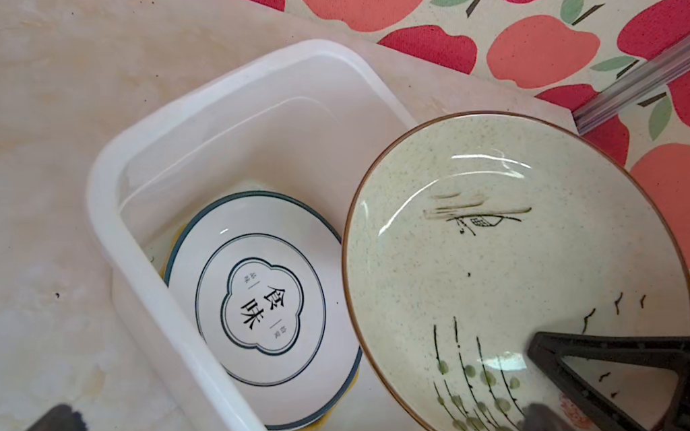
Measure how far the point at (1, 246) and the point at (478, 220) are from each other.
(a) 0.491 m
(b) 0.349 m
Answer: (b) 0.349 m
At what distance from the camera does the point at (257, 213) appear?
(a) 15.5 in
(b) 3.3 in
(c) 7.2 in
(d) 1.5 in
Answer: (a) 15.5 in
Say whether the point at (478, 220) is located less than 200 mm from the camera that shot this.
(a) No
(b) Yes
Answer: (a) No
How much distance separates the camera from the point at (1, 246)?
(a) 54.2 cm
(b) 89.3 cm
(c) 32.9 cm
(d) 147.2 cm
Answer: (c) 32.9 cm
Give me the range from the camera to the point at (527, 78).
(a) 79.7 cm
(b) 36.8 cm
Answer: (a) 79.7 cm
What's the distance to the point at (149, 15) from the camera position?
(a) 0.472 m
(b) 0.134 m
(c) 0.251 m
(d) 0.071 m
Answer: (a) 0.472 m
